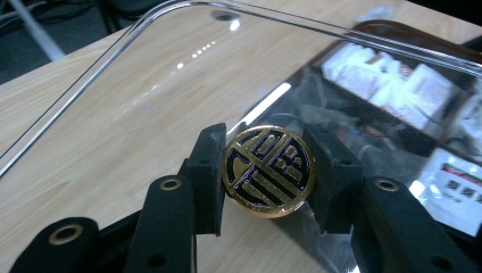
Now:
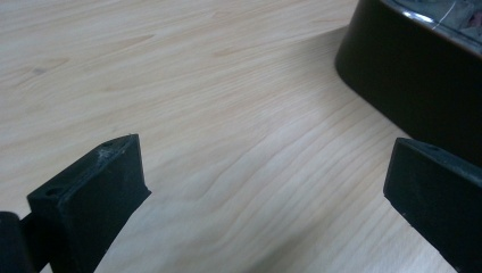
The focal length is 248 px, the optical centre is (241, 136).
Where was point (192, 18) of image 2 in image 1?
[106, 147]
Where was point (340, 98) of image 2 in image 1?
[244, 219]
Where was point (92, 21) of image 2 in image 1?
[5, 176]
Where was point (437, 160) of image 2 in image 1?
on the gripper
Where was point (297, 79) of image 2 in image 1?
hidden
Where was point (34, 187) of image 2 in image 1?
out of view
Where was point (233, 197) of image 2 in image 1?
out of view
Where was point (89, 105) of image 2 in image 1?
out of view
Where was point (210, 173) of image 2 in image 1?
out of view
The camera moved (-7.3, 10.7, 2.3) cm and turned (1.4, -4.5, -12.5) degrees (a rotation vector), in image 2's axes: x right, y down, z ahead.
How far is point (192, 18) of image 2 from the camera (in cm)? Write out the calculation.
In image 1: (106, 147)
Lens distortion: small
Without the rotation = (106, 147) rotated by (-1.4, 4.5, 12.5) degrees = (130, 126)
Shift in y = 126 - 18 = 108 px
Pixels from centre = 126 - 136 = -10 px
Depth = (focal length * move down - pixels from centre * move ahead) / shift = (248 * 10.7 - (-10) * 2.3) / 108 = (2653.6 - (-23)) / 108 = 2676.6 / 108 = 24.8 cm
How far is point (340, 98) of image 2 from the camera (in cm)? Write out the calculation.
In image 1: (244, 219)
Lens distortion: small
Without the rotation = (244, 219) rotated by (-1.4, 4.5, 12.5) degrees = (245, 227)
Shift in y = 227 - 98 = 129 px
Pixels from centre = 227 - 136 = 91 px
Depth = (focal length * move down - pixels from centre * move ahead) / shift = (248 * 10.7 - 91 * 2.3) / 129 = (2653.6 - 209.3) / 129 = 2444.3 / 129 = 18.9 cm
